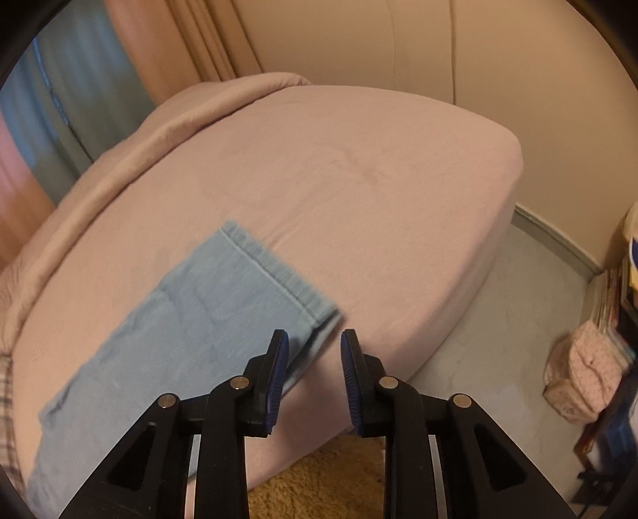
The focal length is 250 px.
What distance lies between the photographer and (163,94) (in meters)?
0.85

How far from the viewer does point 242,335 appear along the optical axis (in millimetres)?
133

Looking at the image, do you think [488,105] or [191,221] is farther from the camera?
[488,105]

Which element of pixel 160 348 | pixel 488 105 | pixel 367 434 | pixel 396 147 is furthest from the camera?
pixel 488 105

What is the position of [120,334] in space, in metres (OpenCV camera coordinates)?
(-0.179, 0.054, 0.165)

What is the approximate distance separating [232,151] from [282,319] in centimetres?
29.3

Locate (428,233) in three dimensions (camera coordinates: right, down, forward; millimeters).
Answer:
(71, -26, 148)

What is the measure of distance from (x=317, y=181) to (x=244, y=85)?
0.50 meters

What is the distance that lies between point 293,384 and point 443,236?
0.13 m

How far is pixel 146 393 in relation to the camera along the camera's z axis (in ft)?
0.42

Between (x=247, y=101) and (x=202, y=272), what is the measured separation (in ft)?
1.70

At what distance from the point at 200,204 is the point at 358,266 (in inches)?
7.85

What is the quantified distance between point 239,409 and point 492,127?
0.36m

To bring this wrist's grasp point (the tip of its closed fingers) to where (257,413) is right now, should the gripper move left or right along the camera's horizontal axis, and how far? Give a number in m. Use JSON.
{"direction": "left", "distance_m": 0.020}

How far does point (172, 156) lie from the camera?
1.410 ft

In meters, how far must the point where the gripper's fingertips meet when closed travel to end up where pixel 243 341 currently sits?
0.04

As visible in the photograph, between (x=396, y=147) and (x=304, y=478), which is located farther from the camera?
(x=396, y=147)

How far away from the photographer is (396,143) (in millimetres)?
215

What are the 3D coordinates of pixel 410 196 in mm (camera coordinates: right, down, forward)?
(68, -57, 169)

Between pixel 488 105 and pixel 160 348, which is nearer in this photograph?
pixel 160 348

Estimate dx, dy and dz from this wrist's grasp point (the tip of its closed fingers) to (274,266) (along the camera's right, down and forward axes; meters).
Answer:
(-0.029, -0.041, 0.024)

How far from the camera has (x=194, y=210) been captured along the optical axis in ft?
0.80

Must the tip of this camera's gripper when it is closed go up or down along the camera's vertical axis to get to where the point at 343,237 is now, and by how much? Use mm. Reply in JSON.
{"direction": "up", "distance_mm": 60}

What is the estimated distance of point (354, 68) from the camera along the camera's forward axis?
0.62m

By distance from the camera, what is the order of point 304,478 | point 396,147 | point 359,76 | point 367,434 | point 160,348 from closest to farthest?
point 367,434, point 304,478, point 160,348, point 396,147, point 359,76

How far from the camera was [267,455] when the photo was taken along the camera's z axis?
0.10m

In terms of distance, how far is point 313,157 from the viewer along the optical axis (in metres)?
0.23
